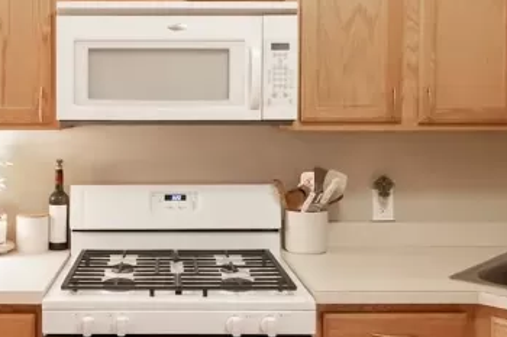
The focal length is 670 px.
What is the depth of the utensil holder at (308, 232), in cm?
238.1
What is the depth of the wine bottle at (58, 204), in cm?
241.8
